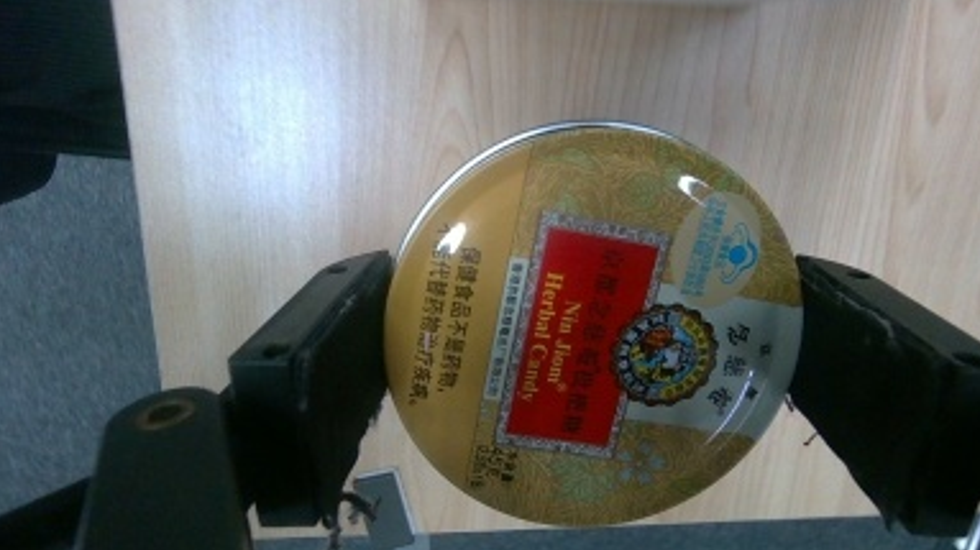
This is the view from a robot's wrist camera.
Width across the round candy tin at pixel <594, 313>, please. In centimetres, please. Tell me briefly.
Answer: About 6.5 centimeters, judging by the image.
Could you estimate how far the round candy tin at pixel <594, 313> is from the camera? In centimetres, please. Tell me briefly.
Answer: About 8.3 centimeters.
